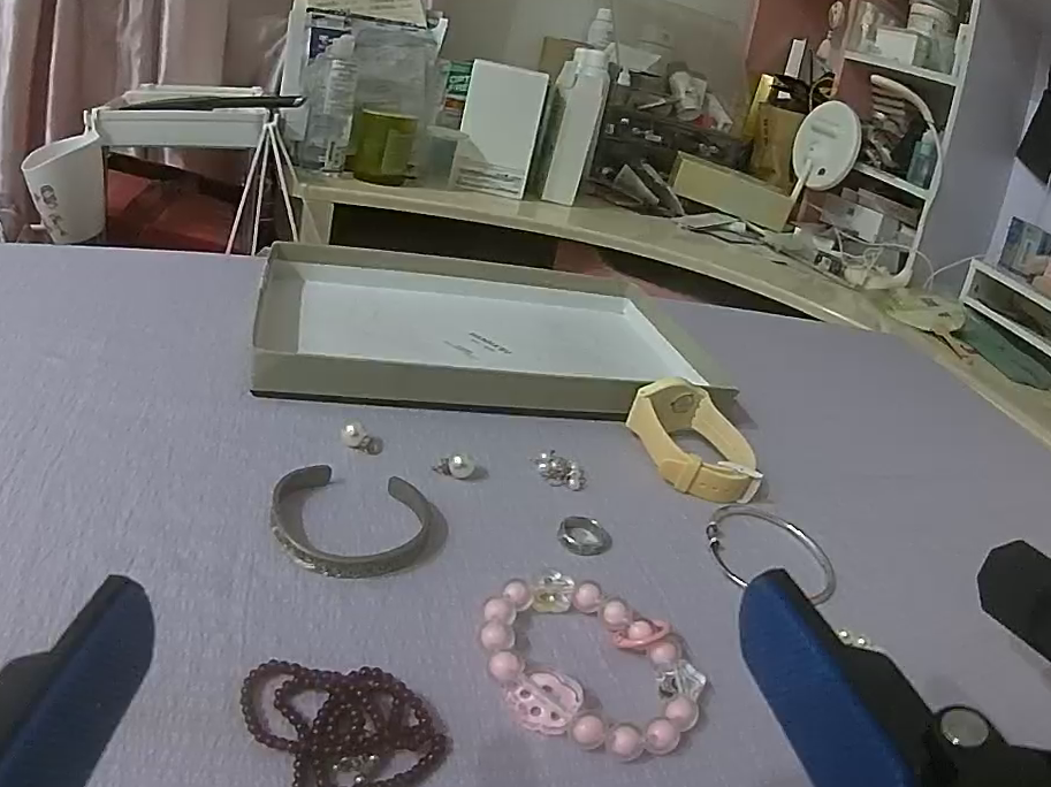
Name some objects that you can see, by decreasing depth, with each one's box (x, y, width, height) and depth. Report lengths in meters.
green glass jar: [348, 108, 70, 78], 0.871 m
white paper cup: [22, 132, 84, 112], 0.655 m
white rectangular tray: [252, 244, 482, 174], 0.466 m
yellow watch: [626, 379, 136, 125], 0.391 m
silver ring: [558, 515, 54, 42], 0.312 m
silver bangle: [271, 465, 168, 114], 0.285 m
pink bead bracelet: [479, 571, 228, 190], 0.218 m

